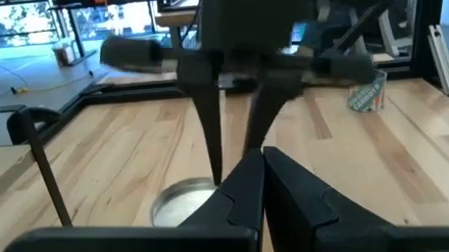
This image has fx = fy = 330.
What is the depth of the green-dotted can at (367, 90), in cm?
54.4
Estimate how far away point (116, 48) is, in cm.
21.3
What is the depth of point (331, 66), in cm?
22.3
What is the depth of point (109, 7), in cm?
380.1
